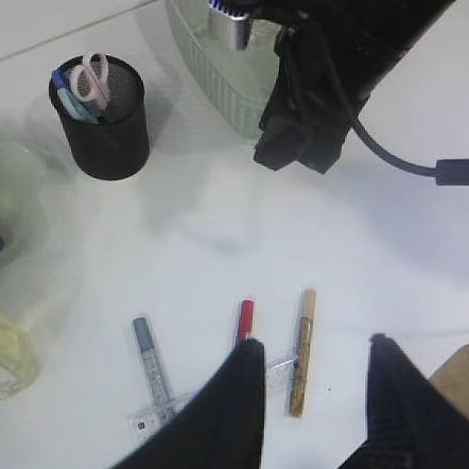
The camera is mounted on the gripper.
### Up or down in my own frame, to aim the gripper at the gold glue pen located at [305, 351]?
down

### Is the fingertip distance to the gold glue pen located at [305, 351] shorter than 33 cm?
no

